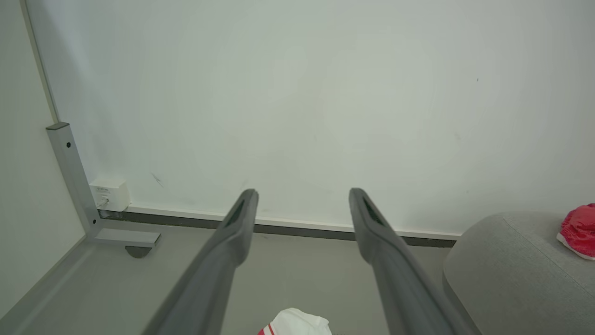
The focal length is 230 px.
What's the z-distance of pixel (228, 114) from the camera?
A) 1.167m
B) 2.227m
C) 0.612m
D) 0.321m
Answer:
C) 0.612m
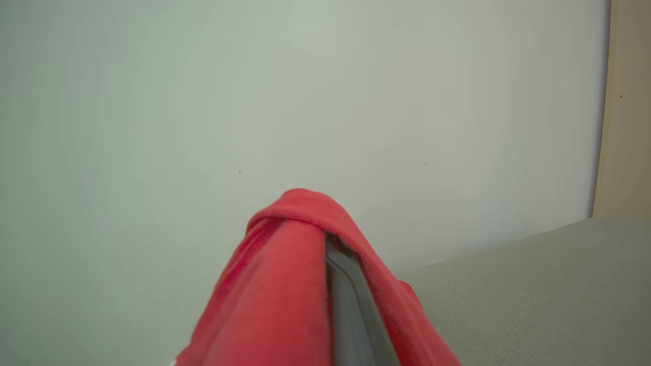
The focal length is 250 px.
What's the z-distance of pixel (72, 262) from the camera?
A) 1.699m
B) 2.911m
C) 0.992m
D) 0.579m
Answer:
D) 0.579m
